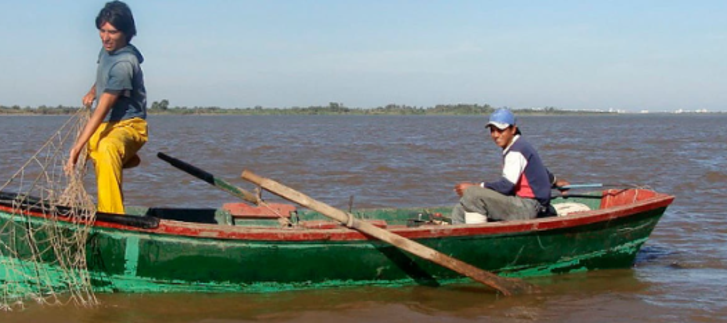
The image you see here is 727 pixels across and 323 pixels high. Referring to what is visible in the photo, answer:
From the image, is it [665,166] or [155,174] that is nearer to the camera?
[155,174]

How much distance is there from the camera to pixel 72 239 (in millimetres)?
5903

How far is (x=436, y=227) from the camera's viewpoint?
263 inches

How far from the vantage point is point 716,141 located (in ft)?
117

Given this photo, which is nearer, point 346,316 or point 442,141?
point 346,316

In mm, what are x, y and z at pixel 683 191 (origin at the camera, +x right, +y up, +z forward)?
(5423, -495, 15112)

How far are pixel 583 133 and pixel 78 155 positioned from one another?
4367 centimetres

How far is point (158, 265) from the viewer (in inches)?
245

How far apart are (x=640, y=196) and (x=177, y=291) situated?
15.5 feet

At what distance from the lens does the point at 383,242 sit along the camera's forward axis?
6.76 meters

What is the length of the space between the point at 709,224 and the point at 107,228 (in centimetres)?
812

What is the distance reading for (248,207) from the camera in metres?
8.01

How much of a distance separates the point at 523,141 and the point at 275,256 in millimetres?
2358

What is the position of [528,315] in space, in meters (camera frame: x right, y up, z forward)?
(1.23, -1.16, 6.57)

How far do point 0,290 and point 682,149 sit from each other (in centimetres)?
2598

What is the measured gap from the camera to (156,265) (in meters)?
6.22

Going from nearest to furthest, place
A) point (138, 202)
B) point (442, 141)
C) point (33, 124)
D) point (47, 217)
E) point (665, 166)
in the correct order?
point (47, 217)
point (138, 202)
point (665, 166)
point (442, 141)
point (33, 124)

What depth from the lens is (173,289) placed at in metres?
6.38

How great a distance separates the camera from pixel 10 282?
19.7ft

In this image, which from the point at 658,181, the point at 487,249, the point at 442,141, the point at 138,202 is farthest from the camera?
the point at 442,141

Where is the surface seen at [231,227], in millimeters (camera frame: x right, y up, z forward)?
(-983, -489, 6222)

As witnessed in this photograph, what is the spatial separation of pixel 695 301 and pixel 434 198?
6.70 metres
